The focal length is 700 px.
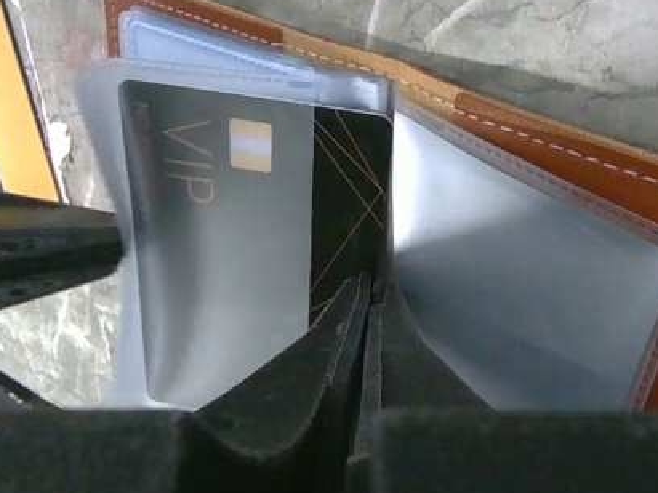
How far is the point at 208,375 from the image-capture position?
171 millimetres

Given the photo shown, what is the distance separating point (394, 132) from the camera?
127 millimetres

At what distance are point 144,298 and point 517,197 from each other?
0.292 feet

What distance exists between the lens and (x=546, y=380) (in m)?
0.12

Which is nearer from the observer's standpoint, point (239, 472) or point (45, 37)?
point (239, 472)

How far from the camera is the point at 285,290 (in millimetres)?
155

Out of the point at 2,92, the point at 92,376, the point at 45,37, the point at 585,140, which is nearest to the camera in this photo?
the point at 585,140

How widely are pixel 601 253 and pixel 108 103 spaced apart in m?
0.10

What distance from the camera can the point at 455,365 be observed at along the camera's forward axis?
0.14m

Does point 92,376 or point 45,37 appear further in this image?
point 92,376

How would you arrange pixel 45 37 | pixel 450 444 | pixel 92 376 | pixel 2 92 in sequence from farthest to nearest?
pixel 92 376 → pixel 2 92 → pixel 45 37 → pixel 450 444

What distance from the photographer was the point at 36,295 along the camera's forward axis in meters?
0.14

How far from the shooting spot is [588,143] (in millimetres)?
107

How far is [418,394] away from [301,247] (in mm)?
69

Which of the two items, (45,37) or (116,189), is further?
(45,37)

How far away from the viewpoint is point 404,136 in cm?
12.6

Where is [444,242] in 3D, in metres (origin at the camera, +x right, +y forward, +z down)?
(0.022, 0.128, -0.001)

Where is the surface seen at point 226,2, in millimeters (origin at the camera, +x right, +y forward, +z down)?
(-22, 151, -53)

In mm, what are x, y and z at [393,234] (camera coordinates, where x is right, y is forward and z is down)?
(13, 137, -2)

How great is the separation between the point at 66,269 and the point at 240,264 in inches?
1.37

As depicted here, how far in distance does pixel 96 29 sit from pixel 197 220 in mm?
68

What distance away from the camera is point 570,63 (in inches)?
4.23

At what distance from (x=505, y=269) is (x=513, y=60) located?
37 millimetres
